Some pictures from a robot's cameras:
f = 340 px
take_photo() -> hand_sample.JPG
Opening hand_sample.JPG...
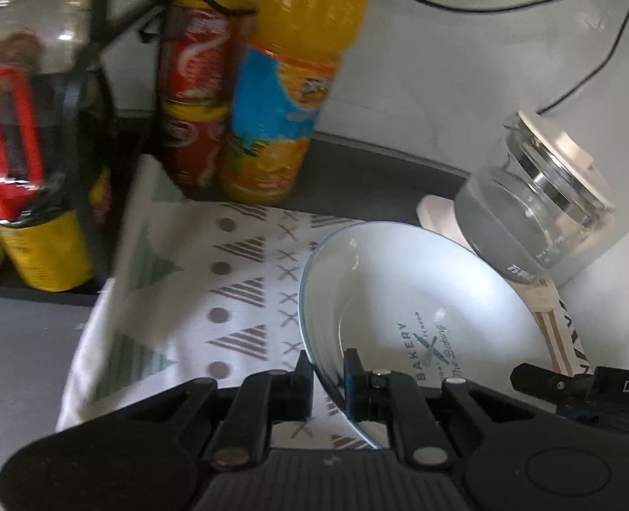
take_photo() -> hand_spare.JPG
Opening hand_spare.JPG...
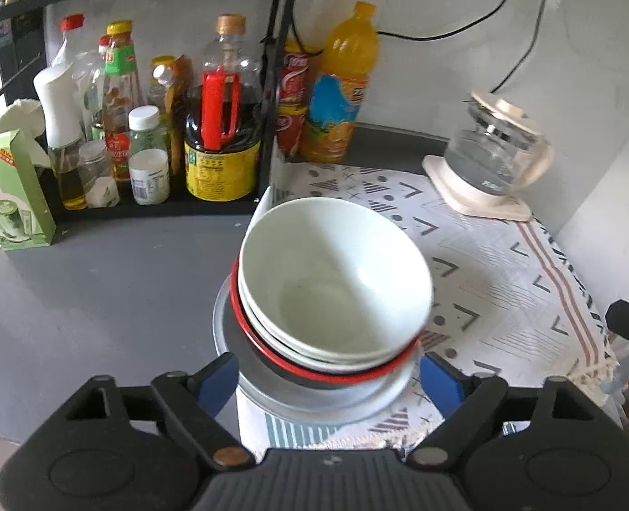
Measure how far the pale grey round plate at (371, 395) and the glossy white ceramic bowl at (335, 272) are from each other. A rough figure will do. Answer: Around 5 in, point to point.
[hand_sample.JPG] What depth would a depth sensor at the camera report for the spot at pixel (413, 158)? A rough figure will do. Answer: Looks like 17 in.
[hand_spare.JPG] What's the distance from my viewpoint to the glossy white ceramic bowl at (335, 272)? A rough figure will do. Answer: Roughly 13 in from the viewpoint.
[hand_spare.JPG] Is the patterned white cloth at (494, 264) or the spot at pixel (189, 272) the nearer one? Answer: It's the spot at pixel (189, 272).
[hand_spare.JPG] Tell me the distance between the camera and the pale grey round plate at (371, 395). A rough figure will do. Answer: The depth is 11 in.
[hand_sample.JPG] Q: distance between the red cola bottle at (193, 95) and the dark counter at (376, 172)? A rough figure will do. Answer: Roughly 10 in.
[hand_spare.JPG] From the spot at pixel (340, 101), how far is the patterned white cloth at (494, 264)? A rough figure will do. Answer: Looks like 14 in.
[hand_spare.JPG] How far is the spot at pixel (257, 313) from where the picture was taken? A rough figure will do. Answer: I'd say 9 in.
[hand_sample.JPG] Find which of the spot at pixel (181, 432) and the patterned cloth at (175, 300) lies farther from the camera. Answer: That's the patterned cloth at (175, 300).
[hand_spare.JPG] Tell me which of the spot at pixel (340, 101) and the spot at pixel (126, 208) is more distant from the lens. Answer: It's the spot at pixel (340, 101).
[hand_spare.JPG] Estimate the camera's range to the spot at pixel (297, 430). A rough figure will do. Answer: 12 in from the camera.
